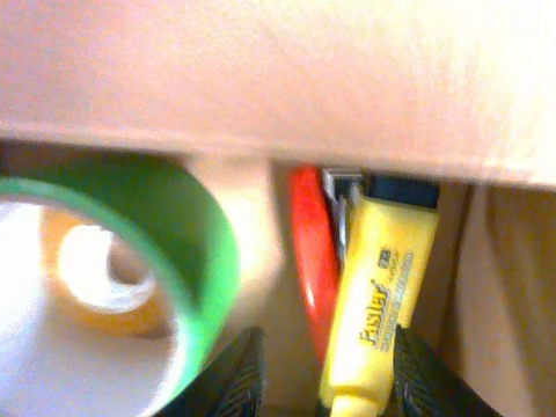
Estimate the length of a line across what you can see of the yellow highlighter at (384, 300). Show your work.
Physical size ≈ 2.4 cm
Edges: (338, 292), (413, 306)
Size in the image = √((413 − 338)² + (306 − 292)²) = 76 px
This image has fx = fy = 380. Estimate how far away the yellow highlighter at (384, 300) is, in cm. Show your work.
Distance from the camera = focal length × physical size ÷ size in the image = 380 × 2.4 ÷ 76 = 12.0 cm
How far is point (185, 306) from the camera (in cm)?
10.6
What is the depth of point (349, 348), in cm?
12.1
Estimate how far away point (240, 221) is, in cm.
14.8
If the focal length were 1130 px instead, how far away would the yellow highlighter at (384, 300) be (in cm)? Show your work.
Distance from the camera = focal length × physical size ÷ size in the image = 1130 × 2.4 ÷ 76 = 35.7 cm
